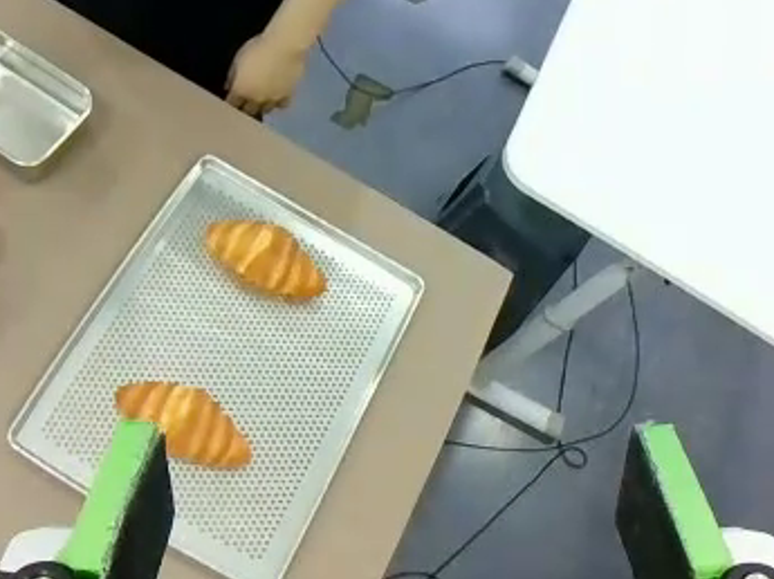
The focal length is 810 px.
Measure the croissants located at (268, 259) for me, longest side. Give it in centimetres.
close to 12.8 cm
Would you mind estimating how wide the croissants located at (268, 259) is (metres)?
It measures about 0.081 m.
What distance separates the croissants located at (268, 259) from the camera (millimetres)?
That's 867 mm.
